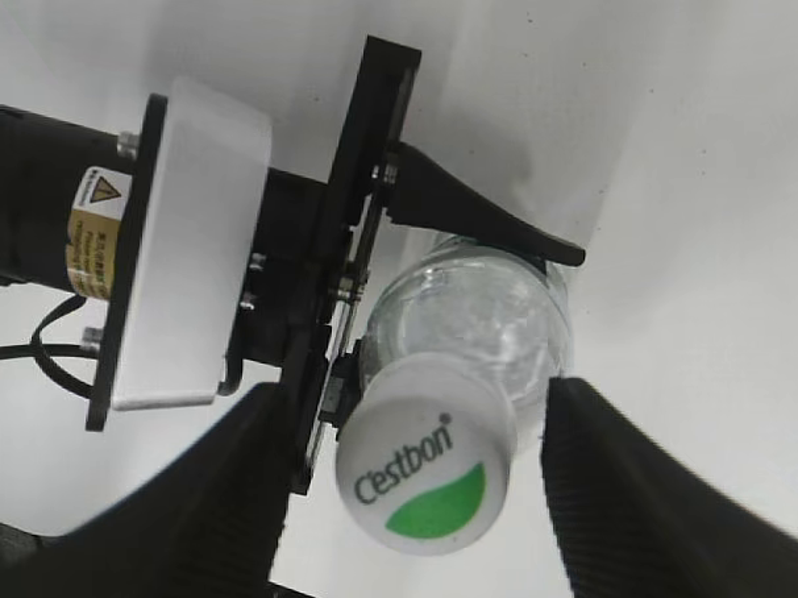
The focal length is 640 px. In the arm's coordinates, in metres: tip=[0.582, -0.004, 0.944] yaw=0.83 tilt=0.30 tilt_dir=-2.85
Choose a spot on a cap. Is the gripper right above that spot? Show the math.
Cap: pixel (425, 451)
Where the gripper would land: (418, 427)
Error right in the picture ≈ 0.004 m
Error up in the picture ≈ -0.001 m
Picture right, in the arm's axes = (cos(yaw), sin(yaw)) = (cos(0.83), sin(0.83)) = (0.675, 0.738)
Picture up, in the arm's axes = (-sin(yaw), cos(yaw)) = (-0.738, 0.675)
Move = error right × picture right + error up × picture up = 0.004 × (0.675, 0.738) + (-0.001) × (-0.738, 0.675) = (0.003, 0.002) m
Target = tip + move = (0.582, -0.004) + (0.003, 0.002) = (0.585, -0.002) m
Distance to move = √(0.003² + 0.002²) = 0.004 m
Lined up (within 0.02 m)? 0.004 < 0.02, so yes
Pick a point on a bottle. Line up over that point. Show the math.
Bottle: pixel (466, 341)
Where the gripper would land: (418, 427)
Error right in the picture ≈ 0.002 m
Error up in the picture ≈ 0.002 m
Picture right, in the arm's axes = (cos(yaw), sin(yaw)) = (cos(0.83), sin(0.83)) = (0.675, 0.738)
Picture up, in the arm's axes = (-sin(yaw), cos(yaw)) = (-0.738, 0.675)
Move = error right × picture right + error up × picture up = 0.002 × (0.675, 0.738) + 0.002 × (-0.738, 0.675) = (0.000, 0.003) m
Target = tip + move = (0.582, -0.004) + (0.000, 0.003) = (0.582, -0.001) m
Distance to move = √(0.000² + 0.003²) = 0.003 m
Already lined up (within 0.02 m)? 0.003 < 0.02, so yes
